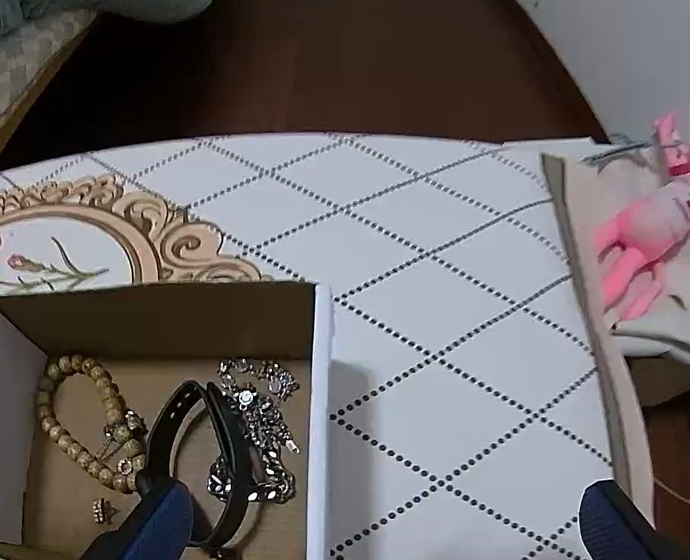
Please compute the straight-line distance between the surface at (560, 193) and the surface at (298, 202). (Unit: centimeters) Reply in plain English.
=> That's roughly 19.5 centimeters.
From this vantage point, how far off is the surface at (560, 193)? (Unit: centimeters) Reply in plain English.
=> I'd say 32.9 centimeters.
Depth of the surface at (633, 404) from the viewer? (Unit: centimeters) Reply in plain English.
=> Depth: 24.8 centimeters.
